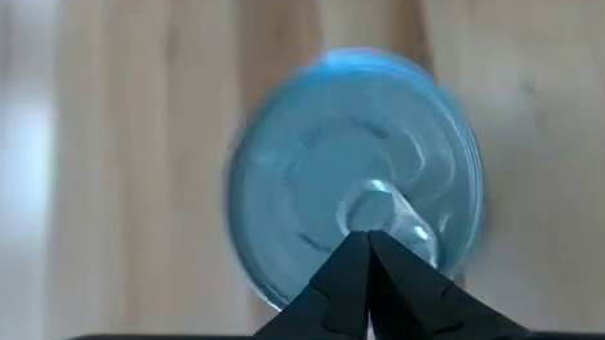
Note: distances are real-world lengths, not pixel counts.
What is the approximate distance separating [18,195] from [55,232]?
42 millimetres

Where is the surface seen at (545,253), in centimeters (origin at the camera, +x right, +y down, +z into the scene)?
(7.8, 2.7, 12.8)

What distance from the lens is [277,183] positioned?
0.146 metres

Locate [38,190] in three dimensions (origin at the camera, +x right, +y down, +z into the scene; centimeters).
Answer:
(-15.1, 1.2, 25.1)

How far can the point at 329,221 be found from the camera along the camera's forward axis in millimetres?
139

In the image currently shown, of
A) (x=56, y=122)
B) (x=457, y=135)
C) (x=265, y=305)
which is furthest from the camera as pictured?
(x=56, y=122)

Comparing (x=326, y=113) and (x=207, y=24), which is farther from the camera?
(x=207, y=24)

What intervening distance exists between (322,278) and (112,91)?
7.90 inches

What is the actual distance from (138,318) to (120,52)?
141 millimetres

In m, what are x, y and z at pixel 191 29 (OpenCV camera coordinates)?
(-0.055, -0.070, 0.215)

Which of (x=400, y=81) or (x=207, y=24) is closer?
(x=400, y=81)

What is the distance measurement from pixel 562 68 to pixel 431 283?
0.342ft

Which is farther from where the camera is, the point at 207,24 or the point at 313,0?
the point at 207,24

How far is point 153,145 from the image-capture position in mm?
214

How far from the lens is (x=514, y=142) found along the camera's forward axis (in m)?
0.138

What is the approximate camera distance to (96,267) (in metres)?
0.219

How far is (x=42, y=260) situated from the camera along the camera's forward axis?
240 millimetres

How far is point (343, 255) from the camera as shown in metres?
0.088

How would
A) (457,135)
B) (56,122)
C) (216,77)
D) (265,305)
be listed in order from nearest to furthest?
1. (457,135)
2. (265,305)
3. (216,77)
4. (56,122)

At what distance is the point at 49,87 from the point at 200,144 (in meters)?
0.125

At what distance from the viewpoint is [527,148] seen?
0.136 metres

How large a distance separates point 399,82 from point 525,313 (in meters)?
0.085

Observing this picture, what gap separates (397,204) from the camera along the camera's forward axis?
13.2 centimetres
